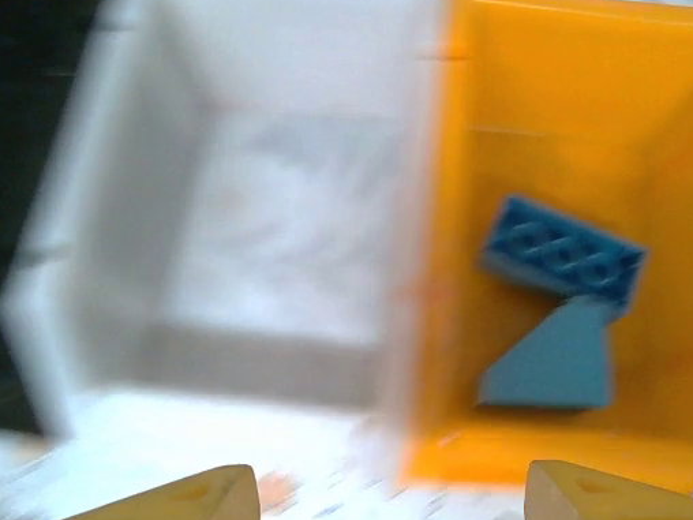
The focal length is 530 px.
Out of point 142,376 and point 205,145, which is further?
point 205,145

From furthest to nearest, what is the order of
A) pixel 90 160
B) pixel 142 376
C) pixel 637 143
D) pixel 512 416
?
pixel 637 143 > pixel 142 376 > pixel 512 416 > pixel 90 160

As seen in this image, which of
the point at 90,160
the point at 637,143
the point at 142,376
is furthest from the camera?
the point at 637,143

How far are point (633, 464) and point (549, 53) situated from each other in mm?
161

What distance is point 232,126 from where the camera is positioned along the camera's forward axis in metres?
0.275

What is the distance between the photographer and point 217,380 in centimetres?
23.0

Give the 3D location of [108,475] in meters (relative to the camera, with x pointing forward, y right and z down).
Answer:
(0.220, -0.097, 0.088)

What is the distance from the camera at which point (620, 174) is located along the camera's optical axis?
25.2cm

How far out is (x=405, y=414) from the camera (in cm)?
16.6

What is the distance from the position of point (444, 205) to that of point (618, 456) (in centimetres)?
10.3

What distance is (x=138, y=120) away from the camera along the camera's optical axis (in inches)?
8.12

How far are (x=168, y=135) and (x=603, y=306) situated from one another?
192 millimetres

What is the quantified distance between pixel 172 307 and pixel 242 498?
0.553ft

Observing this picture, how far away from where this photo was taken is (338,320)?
236 mm

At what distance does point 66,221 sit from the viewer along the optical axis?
0.571ft

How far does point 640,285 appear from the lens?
0.232 m

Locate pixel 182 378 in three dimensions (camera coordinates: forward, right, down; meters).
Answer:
(0.230, -0.070, 0.051)

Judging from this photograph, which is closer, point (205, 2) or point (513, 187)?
point (205, 2)

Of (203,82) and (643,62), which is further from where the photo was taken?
(203,82)

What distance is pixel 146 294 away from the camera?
226 mm

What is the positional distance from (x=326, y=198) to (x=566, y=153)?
4.73 inches

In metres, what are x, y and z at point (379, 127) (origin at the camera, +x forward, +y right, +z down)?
(0.271, 0.017, -0.066)

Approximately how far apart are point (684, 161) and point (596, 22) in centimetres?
7.2
